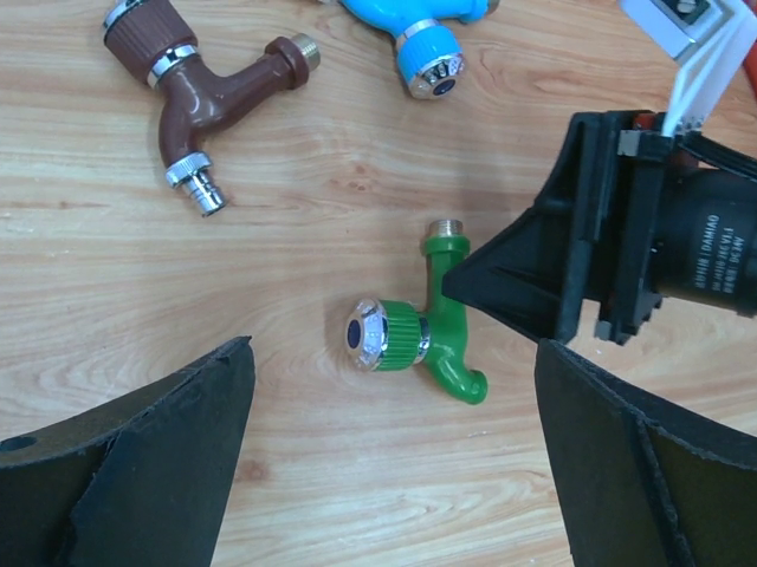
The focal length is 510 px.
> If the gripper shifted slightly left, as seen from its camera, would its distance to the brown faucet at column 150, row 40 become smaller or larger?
Smaller
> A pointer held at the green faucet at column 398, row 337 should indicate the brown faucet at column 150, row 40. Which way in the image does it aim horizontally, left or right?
Left
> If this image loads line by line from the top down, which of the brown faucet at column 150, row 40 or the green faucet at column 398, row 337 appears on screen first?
The brown faucet
